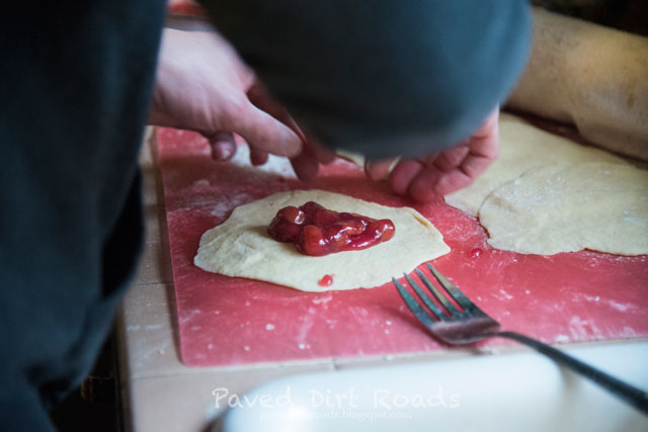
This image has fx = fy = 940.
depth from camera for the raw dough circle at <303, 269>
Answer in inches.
22.4 in
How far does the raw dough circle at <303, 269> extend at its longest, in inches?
6.1 in
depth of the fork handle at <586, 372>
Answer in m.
0.473 m
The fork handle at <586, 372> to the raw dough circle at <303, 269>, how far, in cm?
18.0 cm
